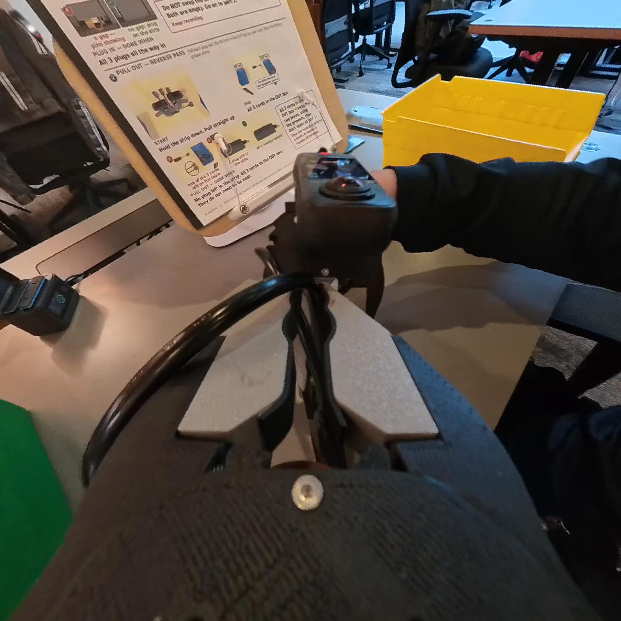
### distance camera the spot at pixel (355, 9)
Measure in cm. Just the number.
279.6

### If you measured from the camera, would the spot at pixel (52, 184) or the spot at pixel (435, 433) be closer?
spot at pixel (435, 433)

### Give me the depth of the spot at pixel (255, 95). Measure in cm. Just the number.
35.1

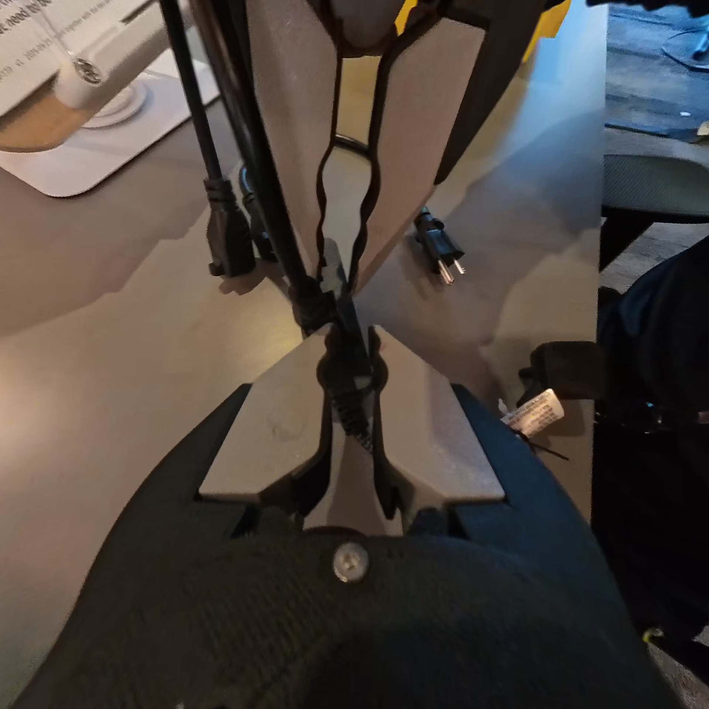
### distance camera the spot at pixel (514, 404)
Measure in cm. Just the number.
20.3

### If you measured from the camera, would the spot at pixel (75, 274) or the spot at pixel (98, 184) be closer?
spot at pixel (75, 274)

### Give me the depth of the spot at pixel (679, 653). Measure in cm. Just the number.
33.6

